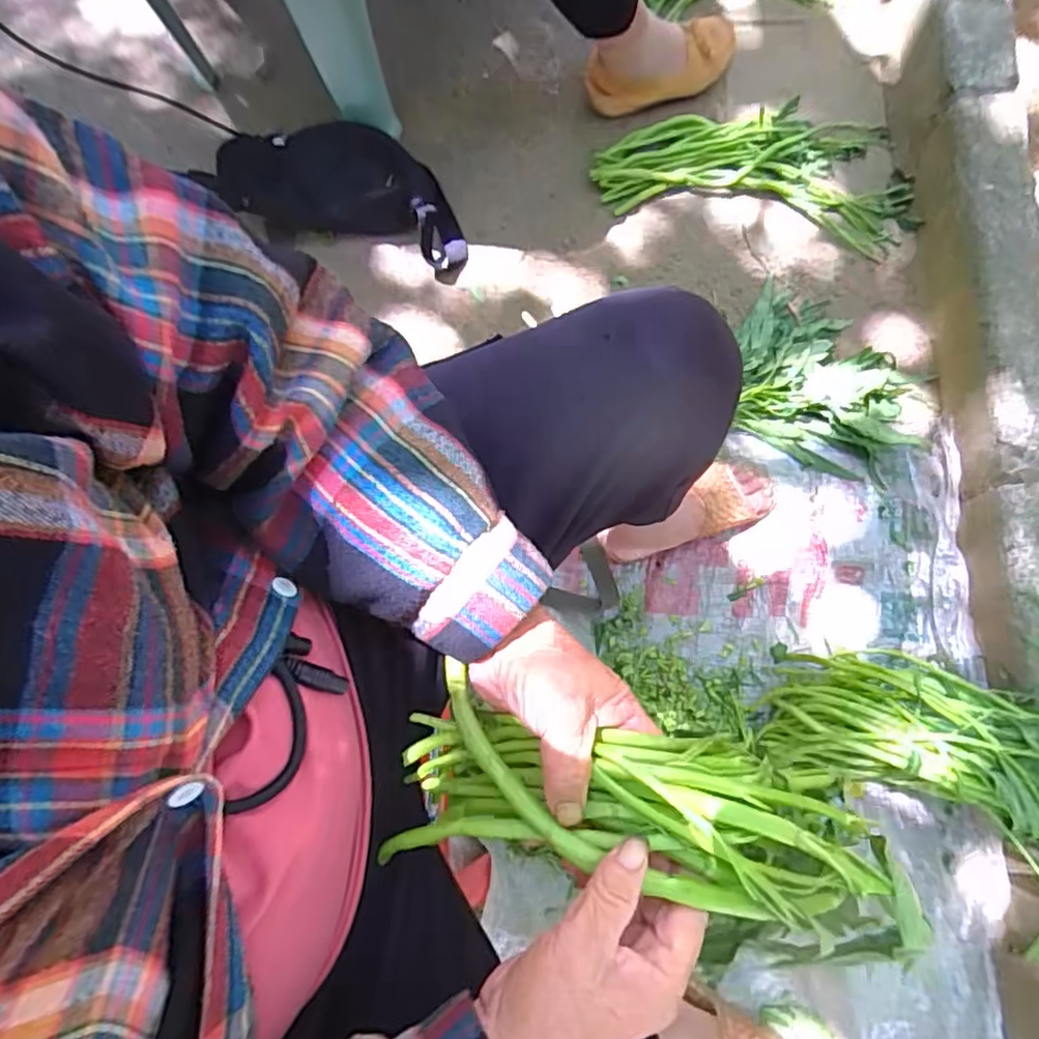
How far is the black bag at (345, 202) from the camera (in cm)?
89.0
